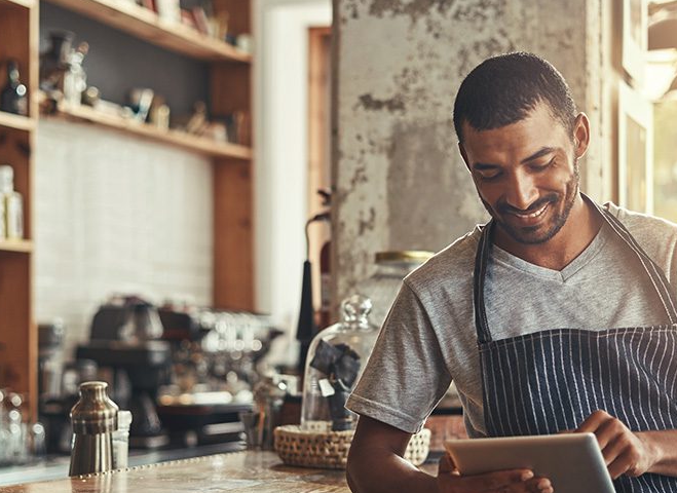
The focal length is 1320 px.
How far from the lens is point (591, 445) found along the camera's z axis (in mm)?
1466

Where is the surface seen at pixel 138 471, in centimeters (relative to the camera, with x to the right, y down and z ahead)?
(-37, 42, 244)

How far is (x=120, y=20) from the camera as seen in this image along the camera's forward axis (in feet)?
21.2

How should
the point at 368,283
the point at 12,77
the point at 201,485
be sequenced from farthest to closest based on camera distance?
1. the point at 12,77
2. the point at 368,283
3. the point at 201,485

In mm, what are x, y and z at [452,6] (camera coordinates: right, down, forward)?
(286, -600, 3324)

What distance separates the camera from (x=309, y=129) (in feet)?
25.4

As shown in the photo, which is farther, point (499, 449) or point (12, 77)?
point (12, 77)

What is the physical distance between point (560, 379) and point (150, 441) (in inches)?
164

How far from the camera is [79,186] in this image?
6.34 meters

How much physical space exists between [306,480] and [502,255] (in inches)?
30.4

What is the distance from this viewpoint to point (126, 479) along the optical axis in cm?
231

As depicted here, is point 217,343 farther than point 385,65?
Yes

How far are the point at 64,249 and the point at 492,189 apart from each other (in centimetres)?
475

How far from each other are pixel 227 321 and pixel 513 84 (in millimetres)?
4828

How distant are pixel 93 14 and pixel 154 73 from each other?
0.65 m

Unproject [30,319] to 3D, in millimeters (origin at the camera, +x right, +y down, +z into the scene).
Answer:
(-1293, 309, 5560)

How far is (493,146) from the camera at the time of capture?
5.52ft

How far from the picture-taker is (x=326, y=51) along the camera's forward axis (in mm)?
7805

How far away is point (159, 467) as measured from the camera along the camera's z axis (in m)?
2.53

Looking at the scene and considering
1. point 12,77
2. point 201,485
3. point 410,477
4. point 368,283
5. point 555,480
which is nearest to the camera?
point 555,480

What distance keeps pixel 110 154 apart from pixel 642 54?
3.39m

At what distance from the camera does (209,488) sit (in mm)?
2172
